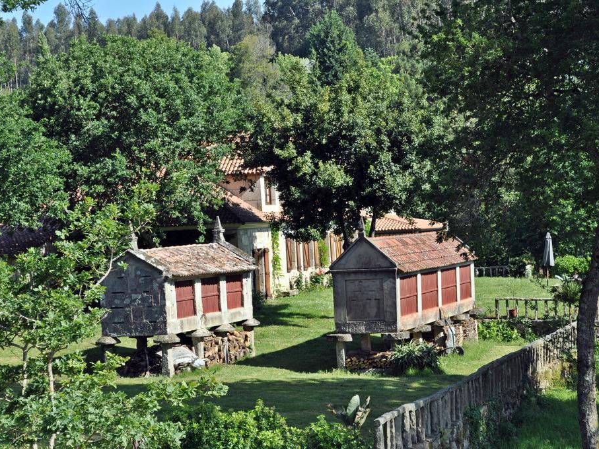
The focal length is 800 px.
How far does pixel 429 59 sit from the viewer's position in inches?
671

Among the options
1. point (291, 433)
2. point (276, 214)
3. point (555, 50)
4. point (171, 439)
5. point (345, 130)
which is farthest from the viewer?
point (276, 214)

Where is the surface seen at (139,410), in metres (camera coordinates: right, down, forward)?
(-2.00, 2.32, 9.93)

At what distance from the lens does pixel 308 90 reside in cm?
3298

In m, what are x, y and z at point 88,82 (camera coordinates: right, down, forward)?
(-8.75, -5.88, 32.98)

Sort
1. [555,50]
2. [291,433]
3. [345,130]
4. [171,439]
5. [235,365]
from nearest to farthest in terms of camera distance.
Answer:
[171,439]
[291,433]
[555,50]
[235,365]
[345,130]

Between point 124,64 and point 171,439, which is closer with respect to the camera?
point 171,439

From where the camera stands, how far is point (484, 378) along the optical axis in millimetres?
15406

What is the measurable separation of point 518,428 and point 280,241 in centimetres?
2621

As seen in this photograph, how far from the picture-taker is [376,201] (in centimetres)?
3190

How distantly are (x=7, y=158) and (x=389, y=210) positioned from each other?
14903 mm

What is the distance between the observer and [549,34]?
1555 centimetres

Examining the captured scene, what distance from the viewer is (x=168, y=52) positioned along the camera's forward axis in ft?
118

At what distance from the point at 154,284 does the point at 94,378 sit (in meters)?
13.4

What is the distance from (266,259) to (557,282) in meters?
14.4

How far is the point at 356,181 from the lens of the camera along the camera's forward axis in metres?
31.7

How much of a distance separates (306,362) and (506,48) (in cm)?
1371

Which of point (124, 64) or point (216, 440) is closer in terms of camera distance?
point (216, 440)

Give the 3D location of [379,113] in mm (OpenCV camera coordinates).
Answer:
(3198, -4428, 31950)

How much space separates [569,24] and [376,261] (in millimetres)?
10154

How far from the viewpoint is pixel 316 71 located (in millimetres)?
37263

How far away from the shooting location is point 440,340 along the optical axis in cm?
2590
